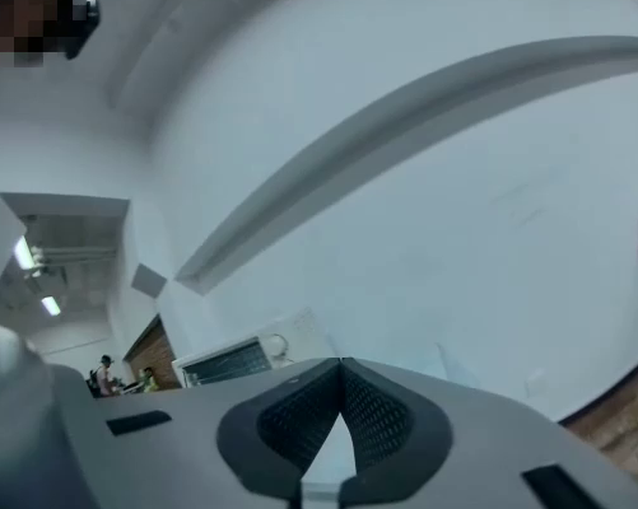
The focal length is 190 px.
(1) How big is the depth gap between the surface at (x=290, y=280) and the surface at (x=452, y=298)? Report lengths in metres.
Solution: 0.286
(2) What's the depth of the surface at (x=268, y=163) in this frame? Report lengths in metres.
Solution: 0.656
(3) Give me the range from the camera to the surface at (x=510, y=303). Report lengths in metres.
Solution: 0.422
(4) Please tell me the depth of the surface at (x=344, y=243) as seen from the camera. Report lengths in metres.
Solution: 0.685
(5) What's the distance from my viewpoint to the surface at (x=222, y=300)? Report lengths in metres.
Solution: 1.033
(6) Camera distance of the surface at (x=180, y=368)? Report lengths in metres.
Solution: 0.476
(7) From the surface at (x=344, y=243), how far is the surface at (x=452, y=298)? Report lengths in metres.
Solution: 0.409
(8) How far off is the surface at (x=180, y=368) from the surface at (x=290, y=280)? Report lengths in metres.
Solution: 0.505
